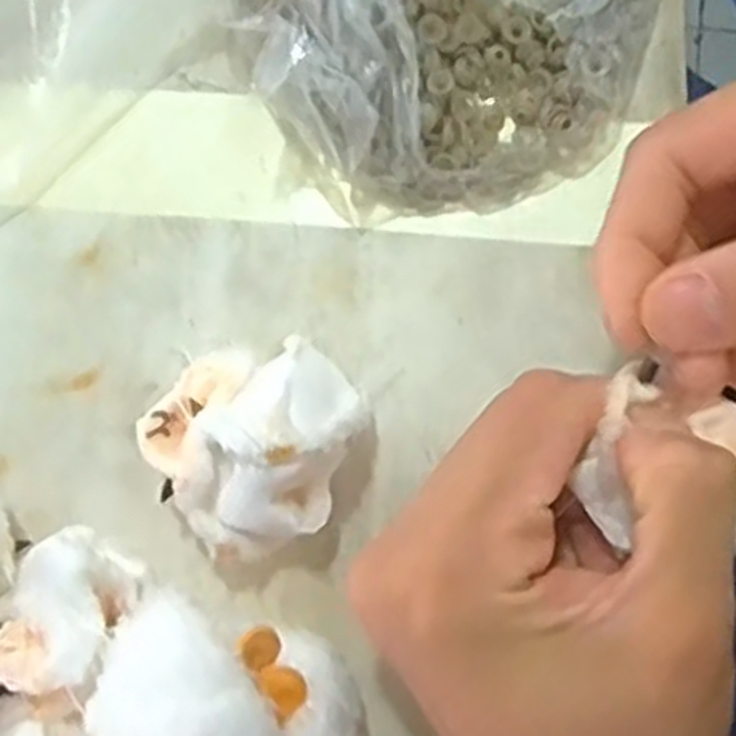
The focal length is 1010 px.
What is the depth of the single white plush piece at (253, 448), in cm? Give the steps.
Edges: (178, 514), (342, 371)
True span ~ 6.0 cm
Span in pixels = sqrt((342 - 178)**2 + (514 - 371)**2) = 218 px
Distance from the camera = focal length * true span / span in pixels = 1010 * 6.0 / 218 = 27.8 cm
